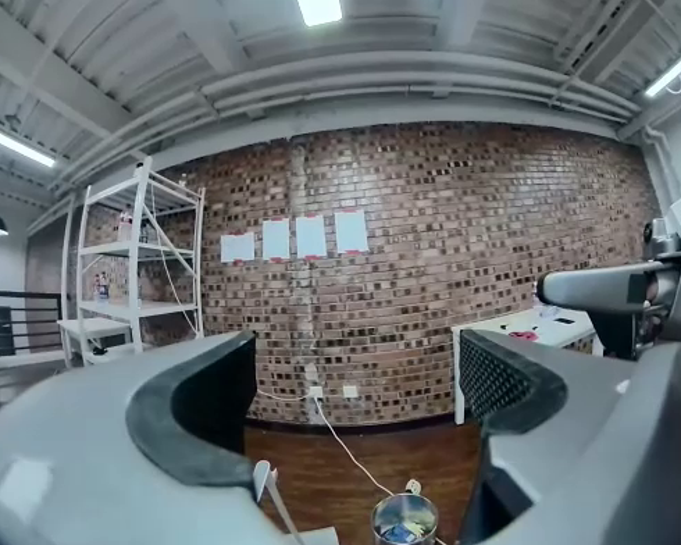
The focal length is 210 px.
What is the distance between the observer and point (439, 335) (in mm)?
1366

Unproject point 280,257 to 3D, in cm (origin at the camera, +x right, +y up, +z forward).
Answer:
(-43.9, 9.9, 151.0)

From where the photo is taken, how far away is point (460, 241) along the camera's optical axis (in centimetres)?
134.6

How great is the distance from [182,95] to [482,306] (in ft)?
9.068

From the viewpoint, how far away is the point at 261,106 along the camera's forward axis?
129.7cm

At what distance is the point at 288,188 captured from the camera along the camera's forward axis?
151.1cm

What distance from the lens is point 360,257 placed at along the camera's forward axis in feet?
4.715

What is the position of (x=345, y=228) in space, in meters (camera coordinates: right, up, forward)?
(0.033, 0.306, 1.452)

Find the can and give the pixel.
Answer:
(405,533)

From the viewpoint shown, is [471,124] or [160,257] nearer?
[471,124]

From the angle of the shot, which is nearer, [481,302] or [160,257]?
[481,302]

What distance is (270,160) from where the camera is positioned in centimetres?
153.7

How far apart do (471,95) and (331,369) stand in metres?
2.618

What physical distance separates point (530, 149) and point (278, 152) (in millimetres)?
2248

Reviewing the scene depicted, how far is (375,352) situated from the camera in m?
1.421

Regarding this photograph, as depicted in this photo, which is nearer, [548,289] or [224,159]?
[548,289]

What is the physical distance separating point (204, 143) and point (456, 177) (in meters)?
2.316

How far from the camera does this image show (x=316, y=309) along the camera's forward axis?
1.474m

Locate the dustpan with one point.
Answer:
[309, 544]
